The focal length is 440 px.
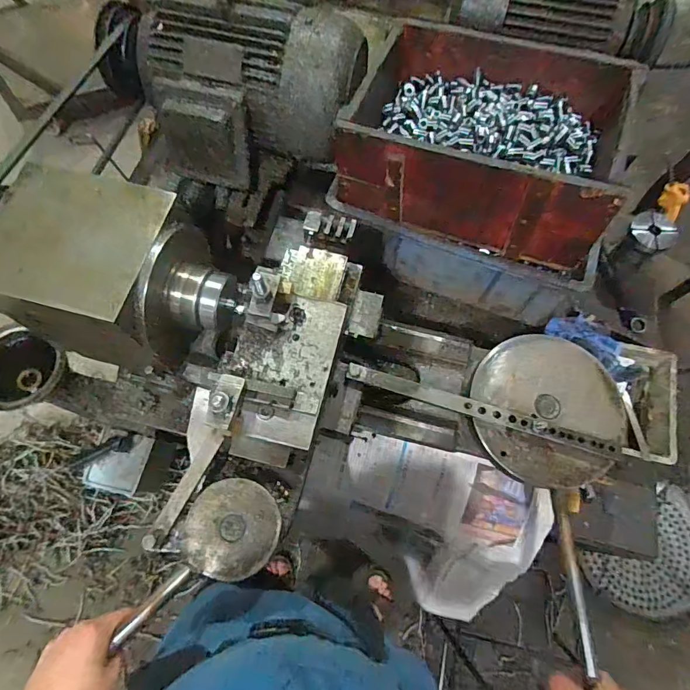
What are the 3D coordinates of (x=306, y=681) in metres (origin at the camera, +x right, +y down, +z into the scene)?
(-0.027, 0.237, 0.311)

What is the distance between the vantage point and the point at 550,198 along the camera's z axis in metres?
0.52

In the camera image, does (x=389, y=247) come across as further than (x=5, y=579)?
No

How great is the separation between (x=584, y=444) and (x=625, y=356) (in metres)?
0.27

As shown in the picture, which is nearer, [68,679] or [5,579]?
[68,679]

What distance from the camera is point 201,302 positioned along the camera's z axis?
1.558 ft

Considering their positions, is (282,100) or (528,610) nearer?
(282,100)

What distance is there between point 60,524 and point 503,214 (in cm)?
134.3

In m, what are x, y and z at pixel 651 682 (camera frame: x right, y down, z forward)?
(0.855, 0.941, 1.230)

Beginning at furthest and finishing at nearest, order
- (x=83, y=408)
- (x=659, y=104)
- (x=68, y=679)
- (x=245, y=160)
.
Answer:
(x=659, y=104) > (x=83, y=408) > (x=245, y=160) > (x=68, y=679)

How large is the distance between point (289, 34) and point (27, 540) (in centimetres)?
142.2

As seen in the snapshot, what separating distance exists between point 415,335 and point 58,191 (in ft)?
1.47

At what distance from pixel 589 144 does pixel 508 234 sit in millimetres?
173

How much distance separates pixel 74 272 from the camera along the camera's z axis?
0.44m

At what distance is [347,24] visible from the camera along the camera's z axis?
59.4 cm

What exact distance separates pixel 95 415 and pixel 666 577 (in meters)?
1.54

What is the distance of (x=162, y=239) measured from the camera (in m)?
0.45

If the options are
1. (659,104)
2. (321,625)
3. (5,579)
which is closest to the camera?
(321,625)

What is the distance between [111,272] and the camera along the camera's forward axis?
0.43 metres

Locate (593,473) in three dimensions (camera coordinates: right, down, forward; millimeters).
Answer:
(295, 153, 524)

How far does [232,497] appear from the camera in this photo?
1.553ft

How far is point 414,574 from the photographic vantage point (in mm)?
775

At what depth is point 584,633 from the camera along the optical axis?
1.567 ft
